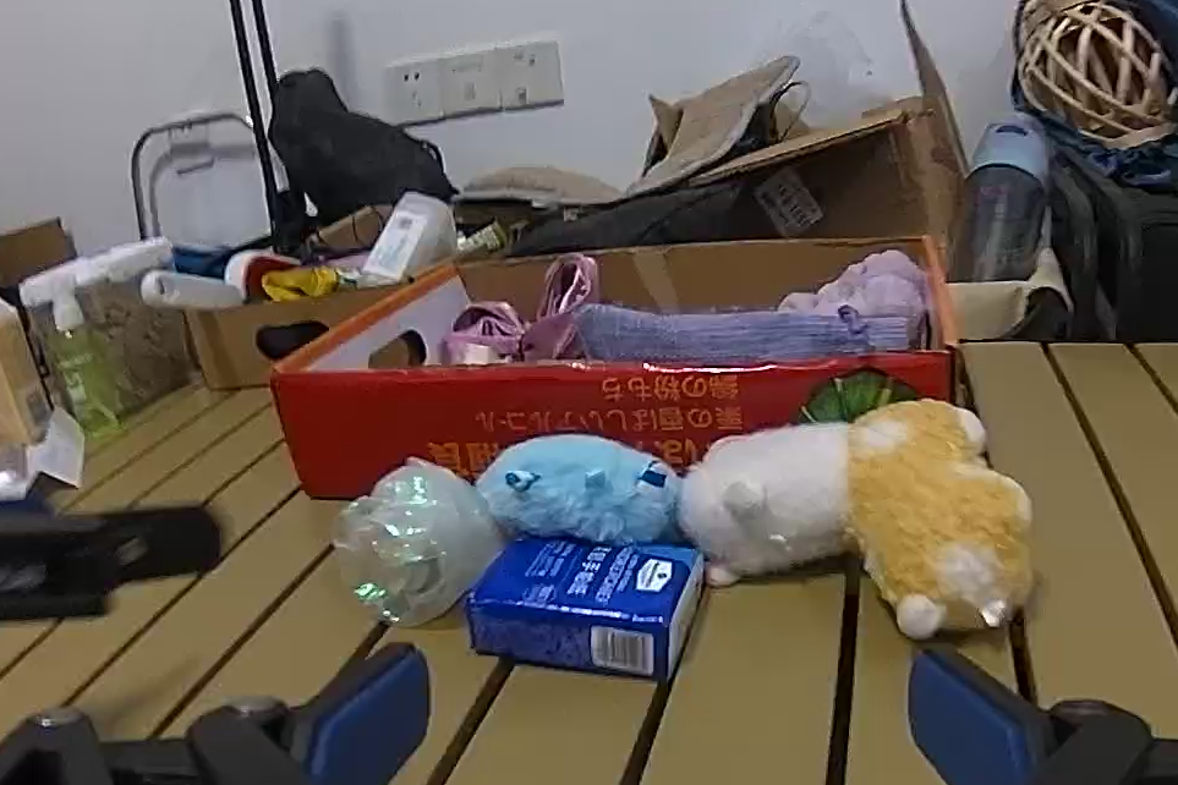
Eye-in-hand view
**Question:** The white plush at x=763, y=501 less wide than 10 cm? Return a boolean.
**Answer:** True

**Question:** The blue plush at x=559, y=486 less wide than 8.3 cm? Return a boolean.
**Answer:** True

**Question:** Which one is less deep in the scene, the yellow plush at x=940, y=523 or the red box?
**Answer:** The yellow plush

**Question:** Determine the length of the blue plush at x=559, y=486.
**Answer:** 7.5 cm

**Question:** Measure the straight-line distance from the blue plush at x=559, y=486 to the yellow plush at x=940, y=523.
**Answer:** 13.5 cm

